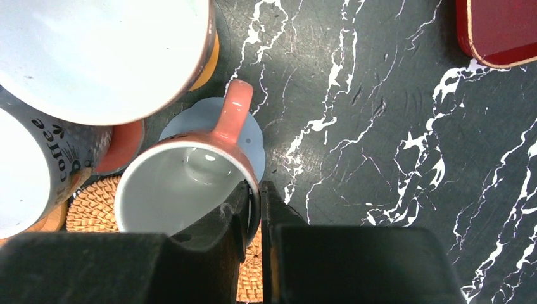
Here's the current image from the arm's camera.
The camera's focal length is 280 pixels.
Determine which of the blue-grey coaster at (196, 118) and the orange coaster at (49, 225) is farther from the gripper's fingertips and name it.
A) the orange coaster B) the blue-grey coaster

A

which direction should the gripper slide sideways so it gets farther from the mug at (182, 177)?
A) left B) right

B

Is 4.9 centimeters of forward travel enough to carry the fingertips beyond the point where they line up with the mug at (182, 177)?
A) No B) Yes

B

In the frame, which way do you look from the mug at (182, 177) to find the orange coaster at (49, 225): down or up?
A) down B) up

A

